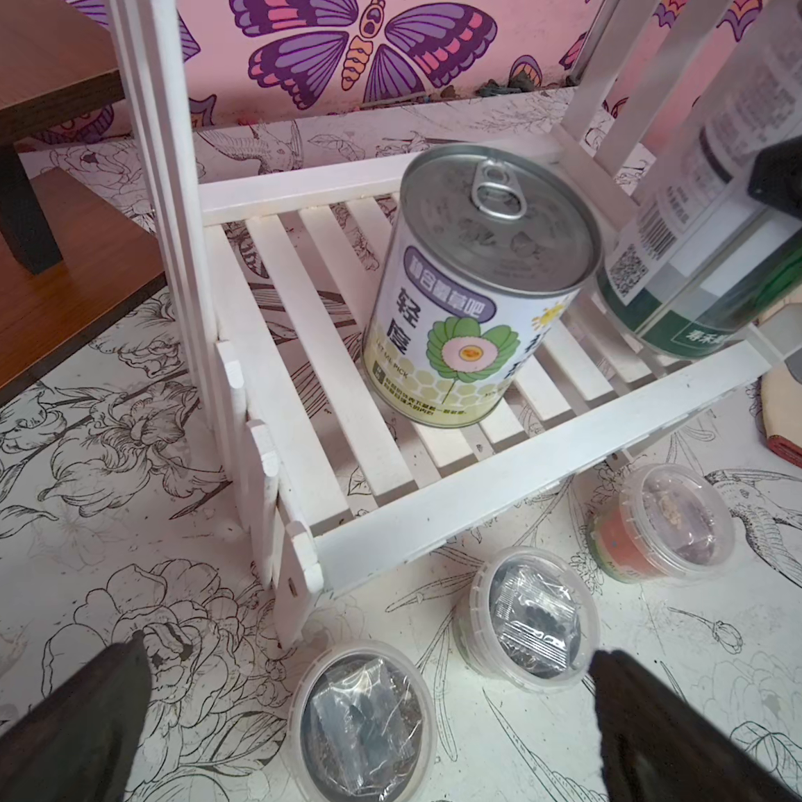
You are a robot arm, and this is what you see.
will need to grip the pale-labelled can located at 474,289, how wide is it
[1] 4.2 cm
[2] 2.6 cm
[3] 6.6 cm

[3]

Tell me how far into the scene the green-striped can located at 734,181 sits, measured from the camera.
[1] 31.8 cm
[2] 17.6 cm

[2]

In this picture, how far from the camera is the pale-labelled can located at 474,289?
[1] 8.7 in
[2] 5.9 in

[2]

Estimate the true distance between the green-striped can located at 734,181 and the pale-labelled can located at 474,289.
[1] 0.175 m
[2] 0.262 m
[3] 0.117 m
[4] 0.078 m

[3]

